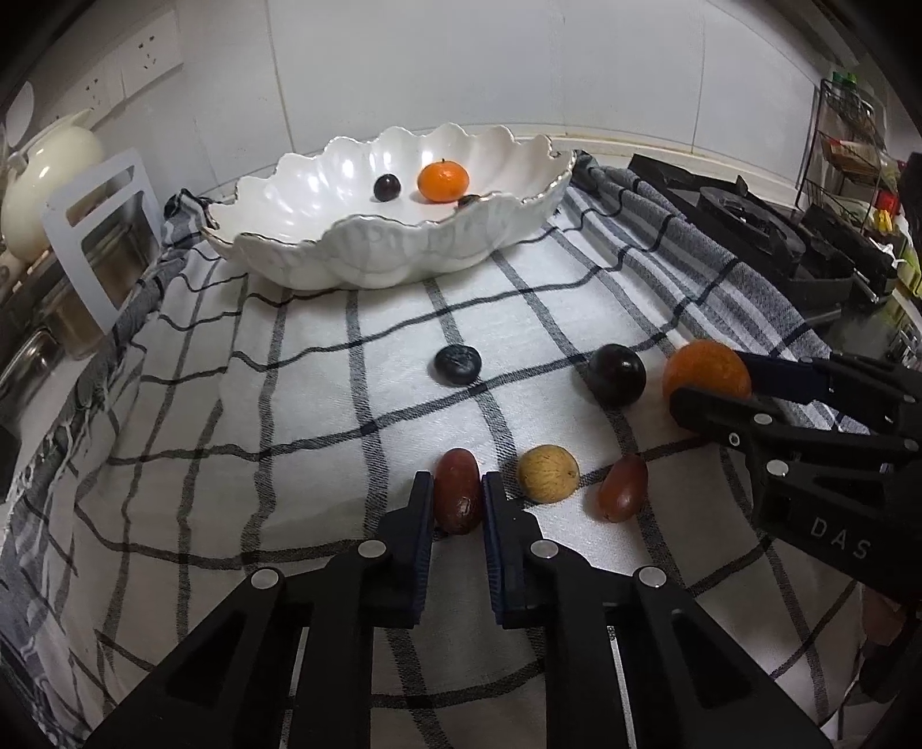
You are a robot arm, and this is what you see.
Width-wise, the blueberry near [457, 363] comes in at 21 millimetres.
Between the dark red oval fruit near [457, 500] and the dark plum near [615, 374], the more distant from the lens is the dark plum.
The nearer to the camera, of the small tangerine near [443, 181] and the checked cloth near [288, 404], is the checked cloth.
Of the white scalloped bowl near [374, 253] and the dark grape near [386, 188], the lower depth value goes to the white scalloped bowl.
